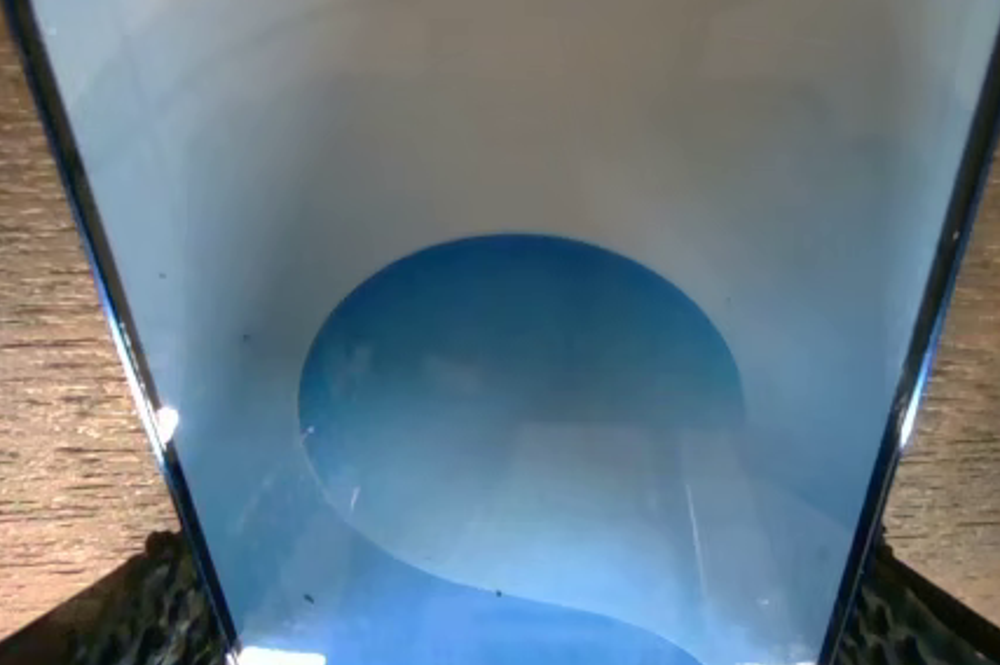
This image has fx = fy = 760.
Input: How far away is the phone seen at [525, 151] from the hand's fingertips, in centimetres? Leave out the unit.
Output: 5.8
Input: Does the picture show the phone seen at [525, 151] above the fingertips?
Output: yes
